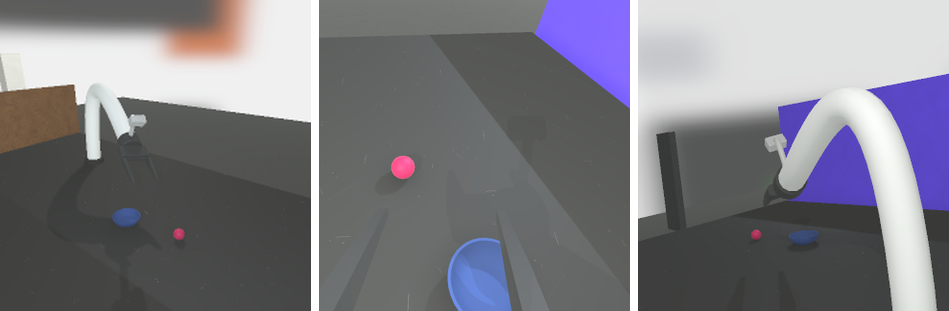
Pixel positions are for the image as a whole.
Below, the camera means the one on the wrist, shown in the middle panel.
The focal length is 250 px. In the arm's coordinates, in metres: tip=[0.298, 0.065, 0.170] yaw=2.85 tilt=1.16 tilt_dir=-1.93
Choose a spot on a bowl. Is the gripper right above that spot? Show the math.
Bowl: pixel (479, 278)
Going straight down, the gripper lands at: (425, 272)
Error right in the image ≈ 0.055 m
Error up in the image ≈ -0.002 m
Image right, in the arm's axes = (cos(yaw), sin(yaw)) = (cos(2.85), sin(2.85)) = (-0.958, 0.287)
Image up, in the arm's axes = (-sin(yaw), cos(yaw)) = (-0.287, -0.958)
Move = error right * image right + error up * image up = 0.055 * (-0.958, 0.287) + (-0.002) * (-0.287, -0.958) = (-0.052, 0.018) m
Goal = tip + move = (0.298, 0.065) + (-0.052, 0.018) = (0.246, 0.083) m
Length of the move = sqrt((-0.052)^2 + 0.018^2) = 0.055 m
Lined up (within 0.02 m)? 0.055 >= 0.02, so no
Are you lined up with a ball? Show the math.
Ball: pixel (403, 167)
Going straight down, the gripper lands at: (425, 272)
Error right in the image ≈ -0.043 m
Error up in the image ≈ 0.113 m
Image right, in the arm's axes = (cos(yaw), sin(yaw)) = (cos(2.85), sin(2.85)) = (-0.958, 0.287)
Image up, in the arm's axes = (-sin(yaw), cos(yaw)) = (-0.287, -0.958)
Move = error right * image right + error up * image up = -0.043 * (-0.958, 0.287) + 0.113 * (-0.287, -0.958) = (0.009, -0.121) m
Goal = tip + move = (0.298, 0.065) + (0.009, -0.121) = (0.307, -0.056) m
Length of the move = sqrt(0.009^2 + (-0.121)^2) = 0.121 m
Lined up (within 0.02 m)? 0.121 >= 0.02, so no
